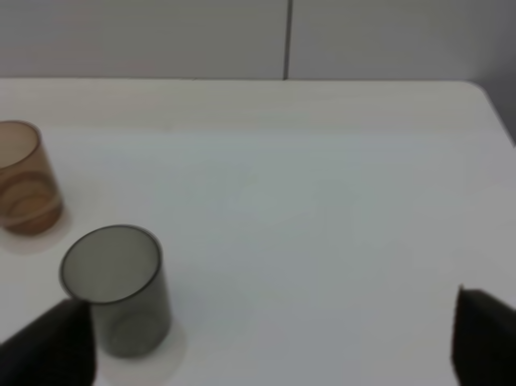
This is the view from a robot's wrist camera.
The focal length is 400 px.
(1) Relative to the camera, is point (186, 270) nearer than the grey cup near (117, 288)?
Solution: no
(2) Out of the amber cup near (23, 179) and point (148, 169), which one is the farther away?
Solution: point (148, 169)
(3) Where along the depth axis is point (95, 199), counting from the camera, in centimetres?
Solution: 46.8 cm
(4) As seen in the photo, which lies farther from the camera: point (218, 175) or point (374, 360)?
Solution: point (218, 175)
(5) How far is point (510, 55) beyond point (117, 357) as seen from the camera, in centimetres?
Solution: 28.6 cm
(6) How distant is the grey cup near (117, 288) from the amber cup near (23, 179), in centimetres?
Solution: 14.6 cm
